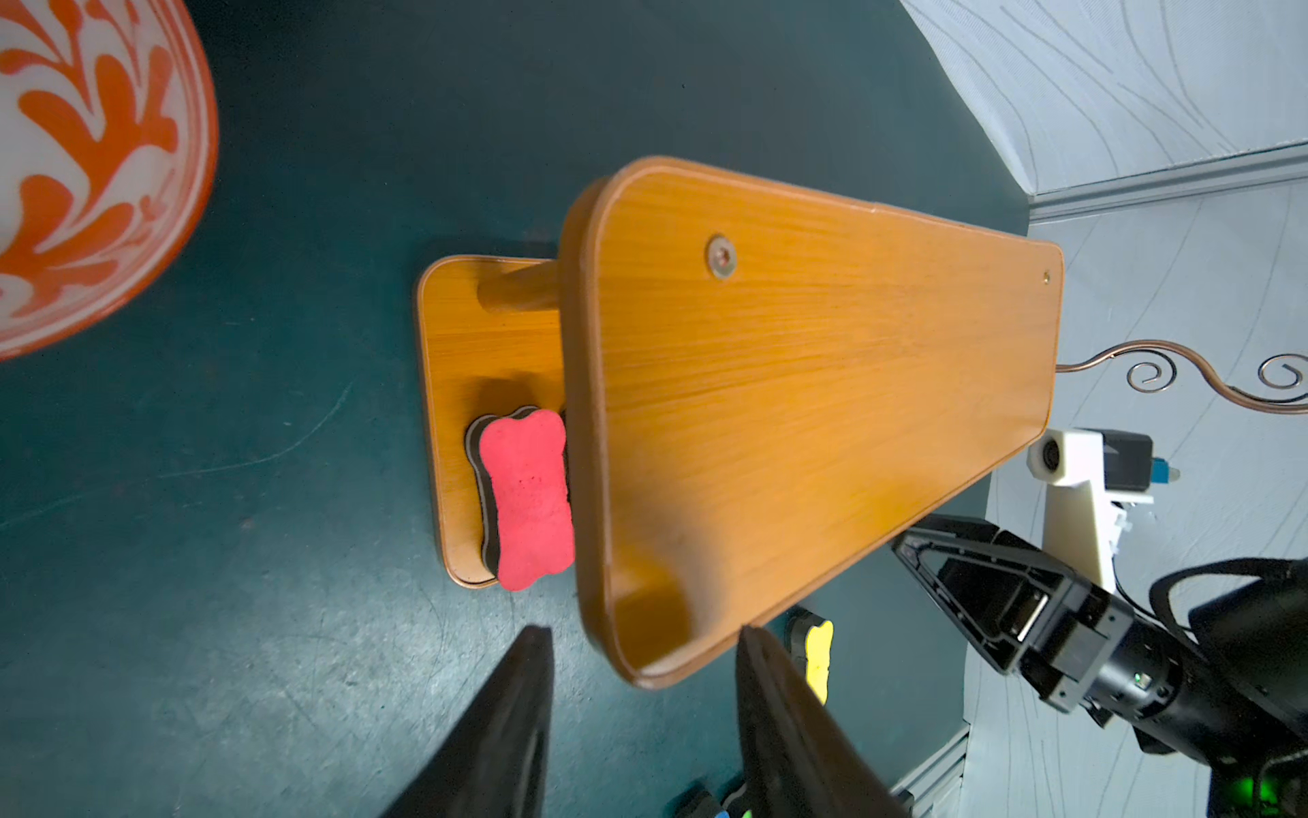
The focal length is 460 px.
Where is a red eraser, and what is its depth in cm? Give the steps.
Location: (520, 447)
Opposite edges: (518, 416), (540, 576)
Size in the image = √((540 − 518)² + (576 − 416)²) = 162 px
True size ≈ 6.6 cm
Depth = focal length × true size / size in the image = 460 × 6.6 / 162 = 18.7 cm
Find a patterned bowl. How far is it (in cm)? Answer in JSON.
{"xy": [106, 86], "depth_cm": 11.7}
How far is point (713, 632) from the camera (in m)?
0.096
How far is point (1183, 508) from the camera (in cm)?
54.2
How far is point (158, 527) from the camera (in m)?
0.147
